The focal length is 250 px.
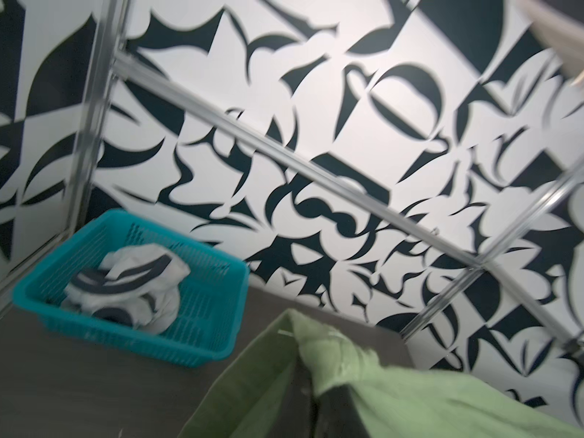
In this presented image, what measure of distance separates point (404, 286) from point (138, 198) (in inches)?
36.56

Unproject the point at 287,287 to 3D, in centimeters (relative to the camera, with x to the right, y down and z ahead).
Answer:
(-1.4, 22.6, 88.0)

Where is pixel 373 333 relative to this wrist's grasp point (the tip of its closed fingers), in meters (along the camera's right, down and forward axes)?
(0.318, 0.374, 0.864)

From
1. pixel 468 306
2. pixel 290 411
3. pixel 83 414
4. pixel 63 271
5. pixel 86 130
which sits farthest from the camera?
pixel 468 306

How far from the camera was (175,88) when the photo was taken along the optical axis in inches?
21.00

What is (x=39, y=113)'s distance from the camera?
1.466ft

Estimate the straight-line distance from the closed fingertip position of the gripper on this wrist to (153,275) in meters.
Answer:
0.47

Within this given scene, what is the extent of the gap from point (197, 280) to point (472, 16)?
0.90m

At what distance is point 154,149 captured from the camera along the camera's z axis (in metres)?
0.61

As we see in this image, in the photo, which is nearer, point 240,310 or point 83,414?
point 83,414

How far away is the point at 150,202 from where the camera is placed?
0.68 meters

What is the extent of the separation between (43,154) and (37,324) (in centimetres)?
29.2

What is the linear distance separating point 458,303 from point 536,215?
36.9 cm

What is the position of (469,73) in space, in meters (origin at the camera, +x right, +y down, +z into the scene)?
(0.435, -0.335, 0.563)

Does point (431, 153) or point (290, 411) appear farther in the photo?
point (431, 153)

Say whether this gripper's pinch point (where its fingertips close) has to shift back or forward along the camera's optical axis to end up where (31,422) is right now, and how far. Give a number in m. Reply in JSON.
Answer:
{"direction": "forward", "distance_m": 0.292}

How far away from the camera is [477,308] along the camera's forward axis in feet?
2.63

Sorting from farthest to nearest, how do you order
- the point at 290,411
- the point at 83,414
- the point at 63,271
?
the point at 63,271
the point at 83,414
the point at 290,411

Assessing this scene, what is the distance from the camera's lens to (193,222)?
71.9cm

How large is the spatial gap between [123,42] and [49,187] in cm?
32.1

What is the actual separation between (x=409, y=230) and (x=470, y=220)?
0.729 feet

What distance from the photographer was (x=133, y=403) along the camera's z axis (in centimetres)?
45.7

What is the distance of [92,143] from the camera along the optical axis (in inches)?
22.78

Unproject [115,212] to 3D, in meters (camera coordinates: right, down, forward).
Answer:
(-0.410, -0.015, 0.601)

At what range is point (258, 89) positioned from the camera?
1.829 feet

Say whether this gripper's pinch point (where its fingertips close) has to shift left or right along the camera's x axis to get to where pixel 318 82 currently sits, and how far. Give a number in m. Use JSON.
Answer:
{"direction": "right", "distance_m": 0.056}

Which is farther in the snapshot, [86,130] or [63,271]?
[86,130]
